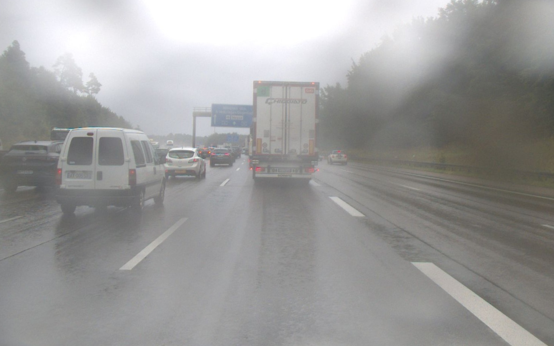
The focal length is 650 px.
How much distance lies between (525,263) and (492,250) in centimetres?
126

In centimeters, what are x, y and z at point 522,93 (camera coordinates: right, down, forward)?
(2246, -691, 5883)

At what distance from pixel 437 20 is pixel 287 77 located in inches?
2210

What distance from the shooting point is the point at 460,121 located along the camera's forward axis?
255ft

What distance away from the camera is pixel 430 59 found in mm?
72930

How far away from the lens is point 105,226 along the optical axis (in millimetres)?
13896

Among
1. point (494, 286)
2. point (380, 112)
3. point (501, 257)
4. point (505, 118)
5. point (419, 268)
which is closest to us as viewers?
point (494, 286)

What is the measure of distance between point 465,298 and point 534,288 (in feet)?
3.72

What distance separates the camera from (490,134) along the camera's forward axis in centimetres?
6282

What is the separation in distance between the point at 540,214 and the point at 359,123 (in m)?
10.0

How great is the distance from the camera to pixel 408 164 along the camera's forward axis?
219 feet

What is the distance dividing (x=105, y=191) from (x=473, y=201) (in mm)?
11162

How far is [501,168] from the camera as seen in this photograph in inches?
1579

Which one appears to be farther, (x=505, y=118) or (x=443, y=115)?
(x=443, y=115)

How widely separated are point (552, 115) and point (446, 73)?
2340cm

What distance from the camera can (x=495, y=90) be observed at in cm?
6135

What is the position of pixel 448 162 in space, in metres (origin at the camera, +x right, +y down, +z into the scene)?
(14.28, -0.86, 54.03)

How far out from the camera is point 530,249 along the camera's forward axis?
10.3m

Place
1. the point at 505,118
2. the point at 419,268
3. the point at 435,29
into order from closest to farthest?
the point at 419,268 < the point at 505,118 < the point at 435,29

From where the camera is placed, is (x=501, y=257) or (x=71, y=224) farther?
(x=71, y=224)

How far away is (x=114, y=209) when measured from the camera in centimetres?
1382

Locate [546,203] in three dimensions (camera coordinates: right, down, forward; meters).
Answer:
(8.19, 0.89, 19.65)
